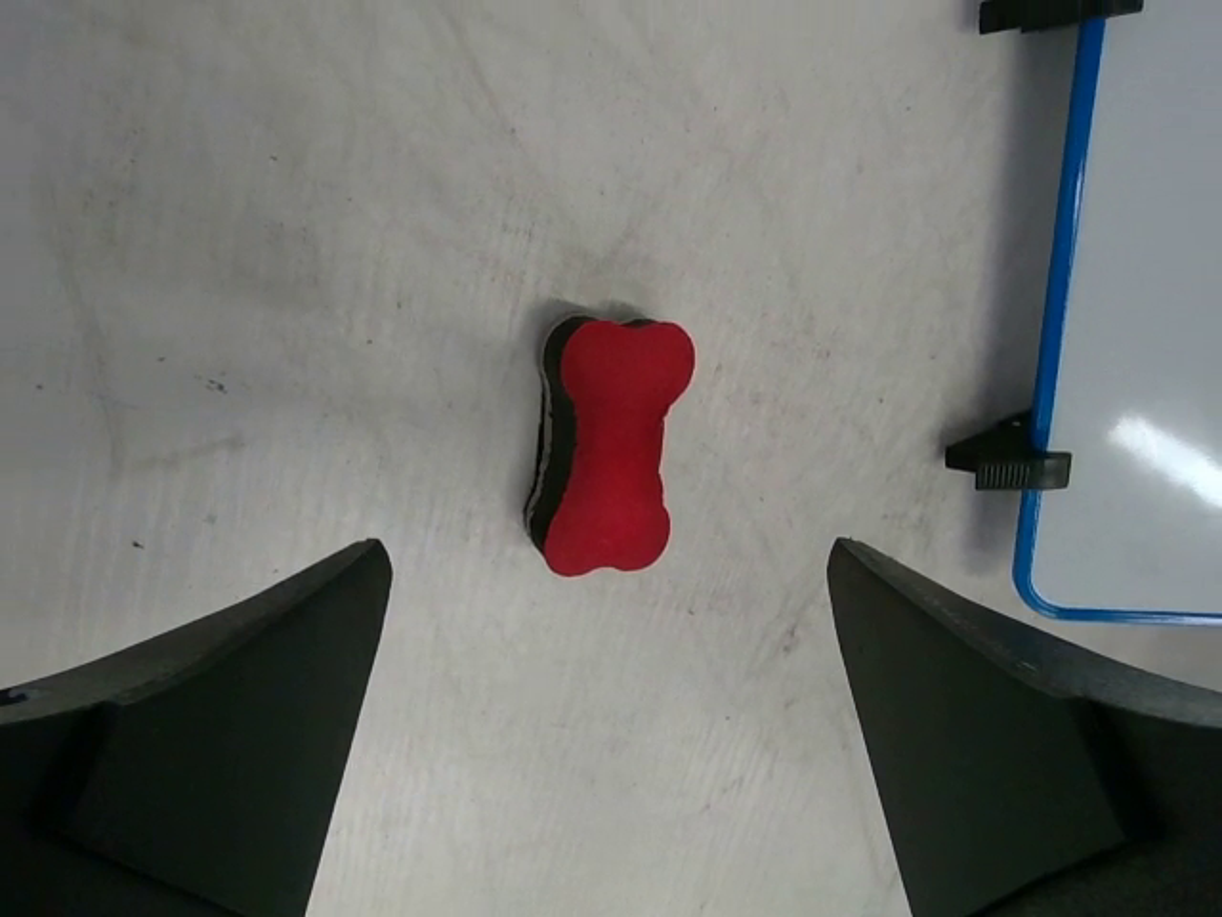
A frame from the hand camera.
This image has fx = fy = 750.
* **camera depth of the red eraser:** 8 inches
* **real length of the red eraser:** 3 inches
